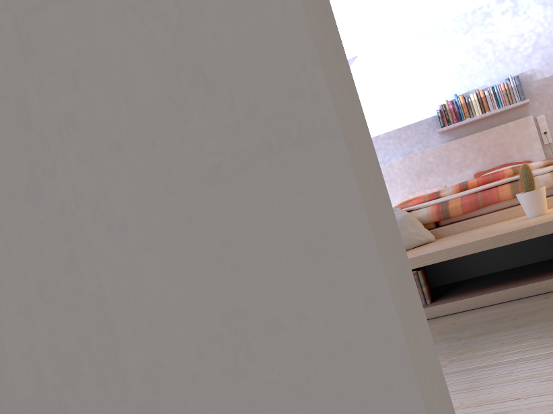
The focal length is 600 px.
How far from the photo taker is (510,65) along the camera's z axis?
598 centimetres

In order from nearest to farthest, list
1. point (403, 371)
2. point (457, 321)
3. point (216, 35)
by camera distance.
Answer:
point (403, 371) → point (216, 35) → point (457, 321)

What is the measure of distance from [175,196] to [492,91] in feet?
18.0

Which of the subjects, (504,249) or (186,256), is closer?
(186,256)

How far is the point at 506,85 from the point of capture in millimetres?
5821

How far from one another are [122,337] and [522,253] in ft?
8.58

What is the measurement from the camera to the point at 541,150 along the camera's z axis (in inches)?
230

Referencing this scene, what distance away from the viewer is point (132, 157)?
1030 mm

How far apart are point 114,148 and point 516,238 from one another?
6.92 ft

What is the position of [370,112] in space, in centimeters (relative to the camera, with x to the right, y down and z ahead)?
(103, -103, 652)

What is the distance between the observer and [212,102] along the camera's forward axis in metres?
0.97

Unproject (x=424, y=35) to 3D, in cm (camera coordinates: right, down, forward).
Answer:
(155, -179, 626)

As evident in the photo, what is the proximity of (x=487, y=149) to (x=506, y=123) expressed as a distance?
0.31 meters

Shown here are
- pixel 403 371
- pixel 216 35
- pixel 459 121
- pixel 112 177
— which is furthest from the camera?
pixel 459 121

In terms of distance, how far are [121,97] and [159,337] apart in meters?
0.42

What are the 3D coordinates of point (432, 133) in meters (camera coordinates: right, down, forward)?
(1.65, -0.78, 6.30)

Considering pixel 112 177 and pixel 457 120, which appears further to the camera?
pixel 457 120

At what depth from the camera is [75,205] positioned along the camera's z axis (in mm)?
1080

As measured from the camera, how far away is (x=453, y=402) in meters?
1.66

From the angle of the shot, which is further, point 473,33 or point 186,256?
point 473,33

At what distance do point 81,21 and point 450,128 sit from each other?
5.41m

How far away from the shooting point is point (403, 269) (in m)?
1.02

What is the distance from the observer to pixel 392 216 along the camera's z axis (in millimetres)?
1066
